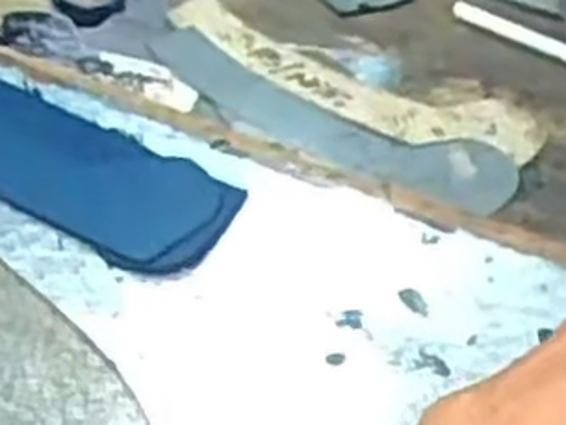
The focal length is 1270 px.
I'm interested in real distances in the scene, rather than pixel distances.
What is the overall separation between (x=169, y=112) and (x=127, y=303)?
139mm

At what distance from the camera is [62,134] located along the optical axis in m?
0.580

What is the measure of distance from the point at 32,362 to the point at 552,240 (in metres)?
0.224

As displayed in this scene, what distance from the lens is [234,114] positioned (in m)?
0.634

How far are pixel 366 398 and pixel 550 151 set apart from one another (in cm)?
20.3

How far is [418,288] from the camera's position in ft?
1.705

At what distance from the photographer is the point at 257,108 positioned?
0.642 m

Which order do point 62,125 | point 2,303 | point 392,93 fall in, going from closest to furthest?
point 2,303, point 62,125, point 392,93

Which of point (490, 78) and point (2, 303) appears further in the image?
point (490, 78)

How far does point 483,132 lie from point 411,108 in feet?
0.127

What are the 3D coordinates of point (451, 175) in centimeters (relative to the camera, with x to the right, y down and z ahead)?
(7.9, -1.7, 60.8)

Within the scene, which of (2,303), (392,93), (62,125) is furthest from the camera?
(392,93)

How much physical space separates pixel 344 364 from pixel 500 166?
0.543ft

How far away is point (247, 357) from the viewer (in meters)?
0.492

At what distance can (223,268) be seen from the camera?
527mm

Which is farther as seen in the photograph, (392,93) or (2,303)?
(392,93)

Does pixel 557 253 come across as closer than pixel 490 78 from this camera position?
Yes

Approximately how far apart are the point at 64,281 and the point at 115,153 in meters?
0.076

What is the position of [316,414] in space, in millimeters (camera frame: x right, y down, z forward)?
(12, 76, 474)

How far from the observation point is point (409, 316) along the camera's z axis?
51.0cm

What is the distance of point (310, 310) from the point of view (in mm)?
510

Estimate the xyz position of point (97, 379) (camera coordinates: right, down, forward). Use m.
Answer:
(-0.071, 0.064, 0.477)

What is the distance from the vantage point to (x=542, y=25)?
709 millimetres
